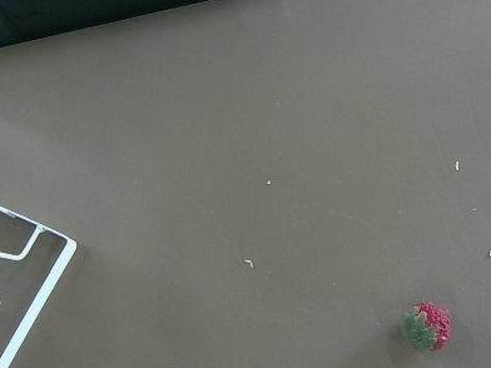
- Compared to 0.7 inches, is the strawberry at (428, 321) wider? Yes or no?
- yes
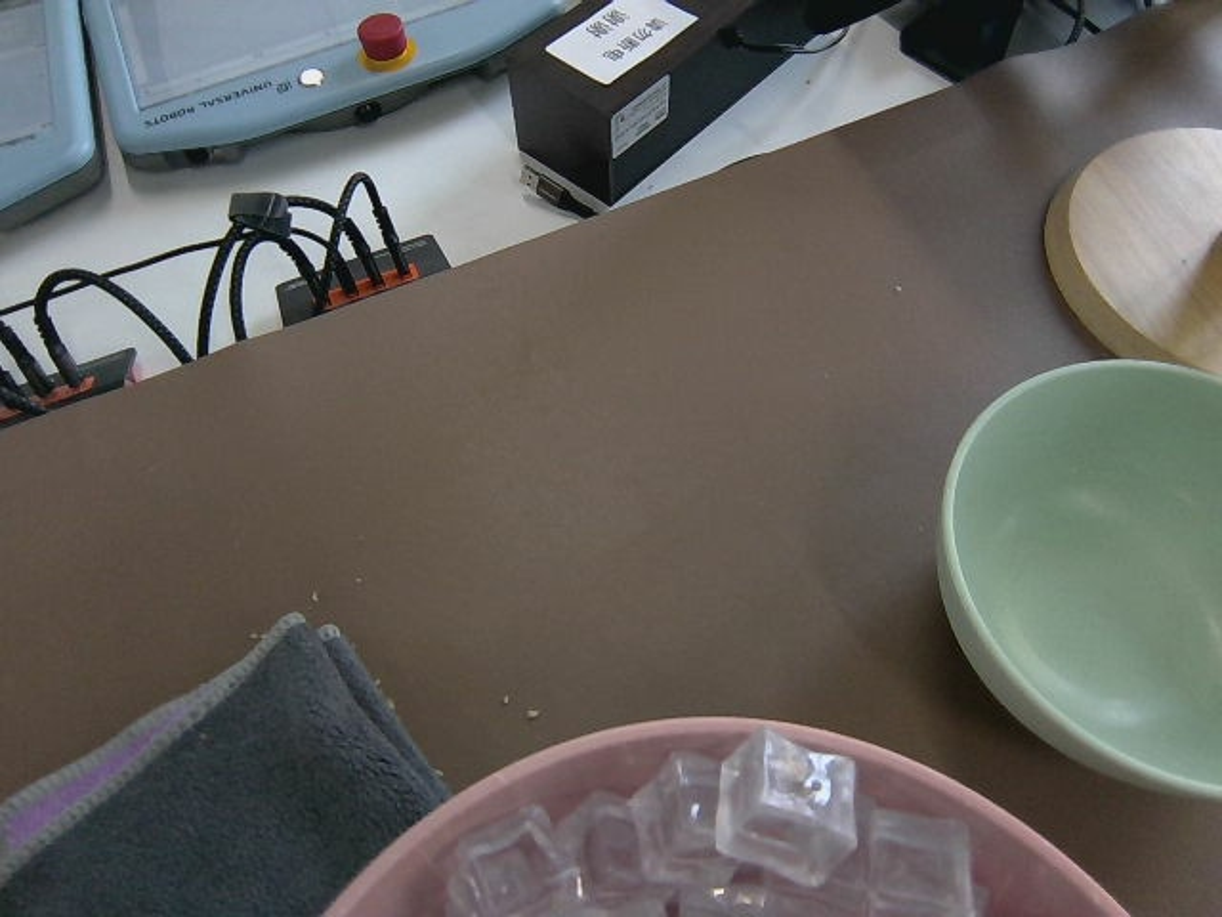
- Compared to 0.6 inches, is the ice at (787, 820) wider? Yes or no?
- yes
